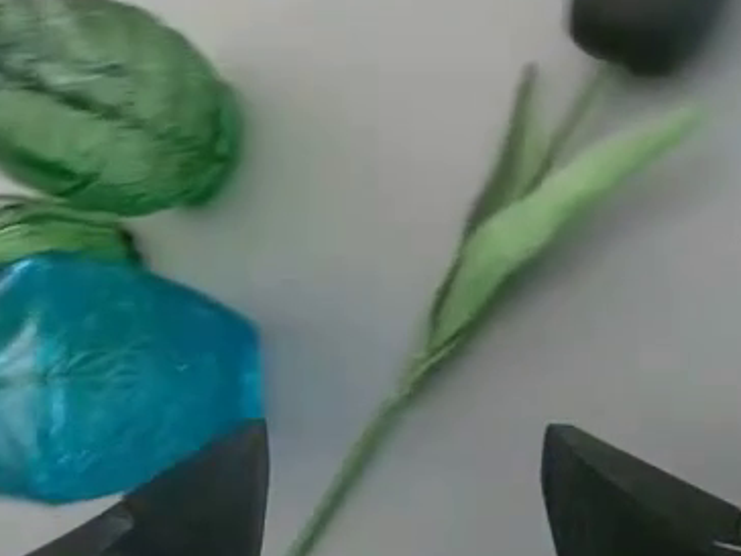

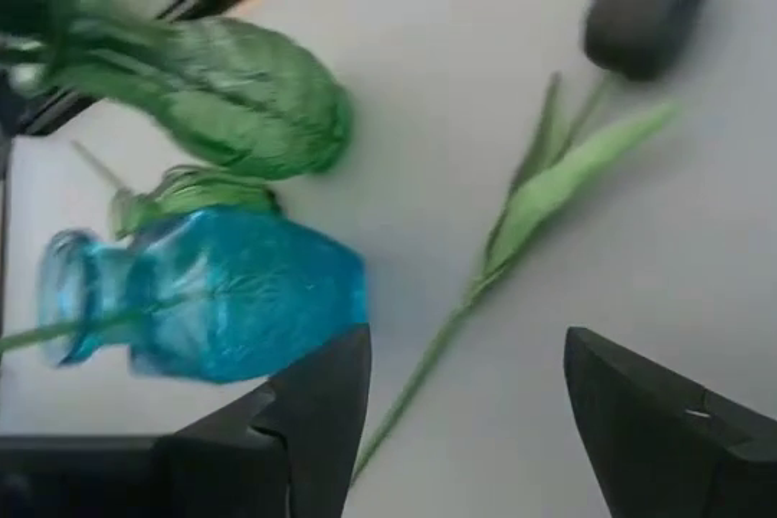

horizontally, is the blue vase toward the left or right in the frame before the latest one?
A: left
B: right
A: left
